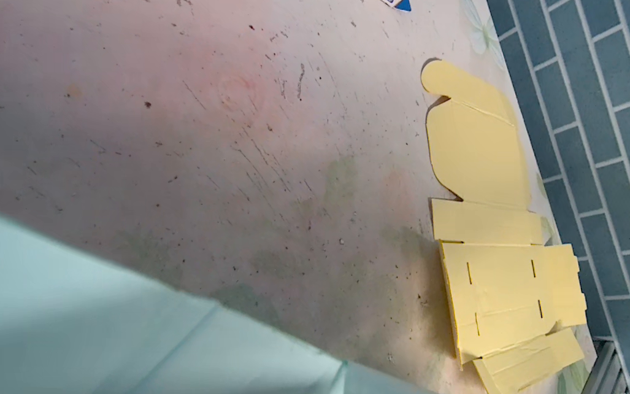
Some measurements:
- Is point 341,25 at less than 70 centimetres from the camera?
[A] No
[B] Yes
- B
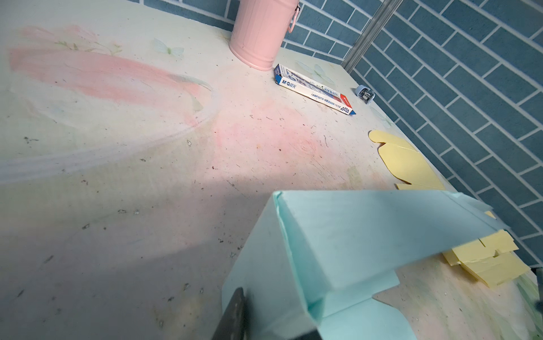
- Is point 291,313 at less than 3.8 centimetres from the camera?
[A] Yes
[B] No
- B
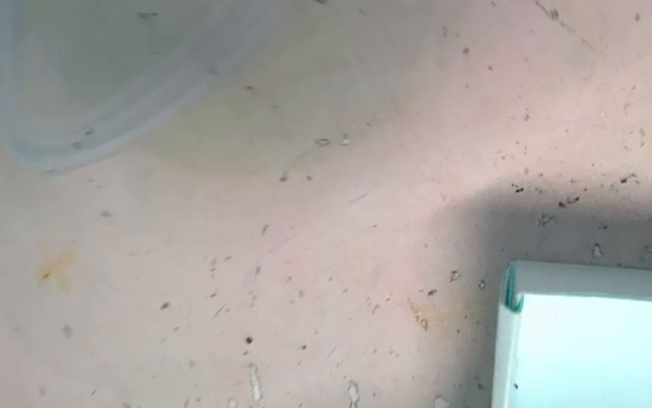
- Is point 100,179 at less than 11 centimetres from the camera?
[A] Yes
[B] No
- B
